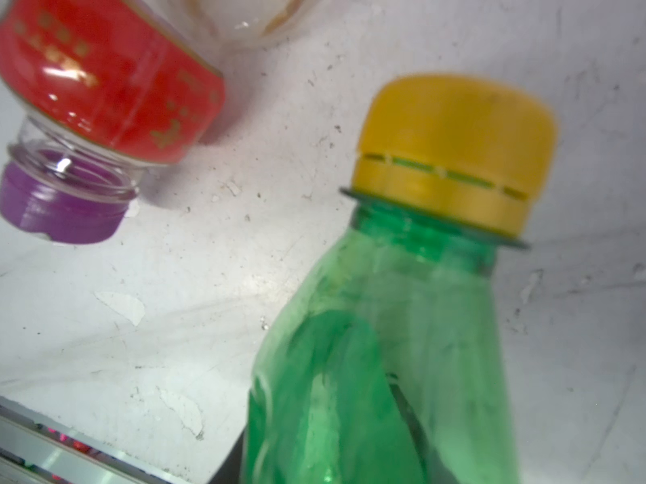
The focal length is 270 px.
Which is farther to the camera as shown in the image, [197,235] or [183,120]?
[197,235]

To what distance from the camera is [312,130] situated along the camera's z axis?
0.338 ft

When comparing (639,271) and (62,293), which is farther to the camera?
(62,293)

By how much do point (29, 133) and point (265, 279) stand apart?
0.273 feet

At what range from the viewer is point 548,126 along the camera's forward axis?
8.4 centimetres

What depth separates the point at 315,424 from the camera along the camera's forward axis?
7.4 centimetres

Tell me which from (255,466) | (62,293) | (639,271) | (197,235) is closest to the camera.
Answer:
(255,466)

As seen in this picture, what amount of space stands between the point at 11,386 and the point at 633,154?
31.1 cm

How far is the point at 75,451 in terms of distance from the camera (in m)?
0.166

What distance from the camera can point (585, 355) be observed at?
92mm

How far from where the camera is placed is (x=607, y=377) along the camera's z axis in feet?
0.299

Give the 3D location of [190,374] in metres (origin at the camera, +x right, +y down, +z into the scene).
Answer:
(-0.063, 0.059, 0.134)

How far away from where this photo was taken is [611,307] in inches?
3.46

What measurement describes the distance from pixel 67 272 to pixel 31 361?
62 millimetres

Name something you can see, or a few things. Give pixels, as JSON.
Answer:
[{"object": "green bottle", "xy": [388, 356]}]

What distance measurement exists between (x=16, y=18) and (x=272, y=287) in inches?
3.80

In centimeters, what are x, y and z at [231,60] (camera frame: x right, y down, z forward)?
(-3.6, -6.7, 10.7)

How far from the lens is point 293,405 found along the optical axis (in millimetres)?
78
